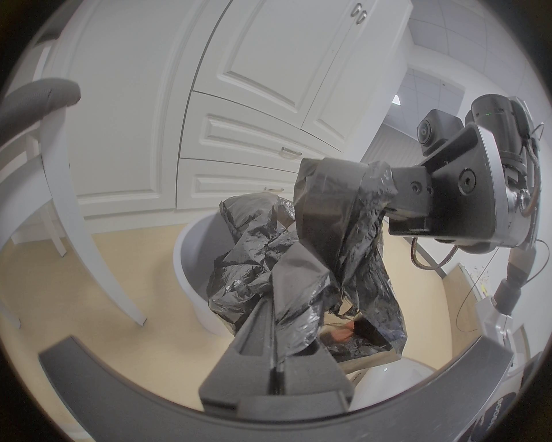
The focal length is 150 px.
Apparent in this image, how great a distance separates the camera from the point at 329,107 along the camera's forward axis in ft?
1.66

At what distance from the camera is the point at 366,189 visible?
0.07 metres

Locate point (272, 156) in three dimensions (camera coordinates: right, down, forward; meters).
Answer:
(-0.013, -0.246, 0.536)

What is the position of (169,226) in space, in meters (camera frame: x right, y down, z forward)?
(-0.388, 0.016, 0.476)

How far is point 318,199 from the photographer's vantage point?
0.09m

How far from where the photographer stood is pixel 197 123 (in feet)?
1.04

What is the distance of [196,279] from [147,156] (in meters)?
0.34

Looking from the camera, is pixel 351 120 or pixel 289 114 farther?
pixel 351 120

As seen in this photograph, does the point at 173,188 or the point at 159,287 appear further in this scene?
the point at 173,188

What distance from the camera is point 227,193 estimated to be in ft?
1.77

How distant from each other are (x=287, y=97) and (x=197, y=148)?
326mm

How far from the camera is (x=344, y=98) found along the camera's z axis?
1.644ft

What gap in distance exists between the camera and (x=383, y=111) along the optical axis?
5.059 feet

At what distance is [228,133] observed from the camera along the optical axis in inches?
15.22

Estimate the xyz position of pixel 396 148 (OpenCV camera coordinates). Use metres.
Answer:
(4.643, -2.837, 4.391)

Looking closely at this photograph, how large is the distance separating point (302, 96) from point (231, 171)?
0.36 metres

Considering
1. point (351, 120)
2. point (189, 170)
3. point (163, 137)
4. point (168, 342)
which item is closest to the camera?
point (168, 342)

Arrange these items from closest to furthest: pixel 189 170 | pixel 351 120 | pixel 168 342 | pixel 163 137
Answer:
pixel 168 342 < pixel 163 137 < pixel 189 170 < pixel 351 120

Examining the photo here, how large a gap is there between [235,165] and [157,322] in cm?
50.3

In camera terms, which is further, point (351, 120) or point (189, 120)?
point (351, 120)

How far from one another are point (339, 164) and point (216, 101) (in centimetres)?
40.5

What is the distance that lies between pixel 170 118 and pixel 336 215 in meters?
0.43

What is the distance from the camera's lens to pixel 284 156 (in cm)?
56.4
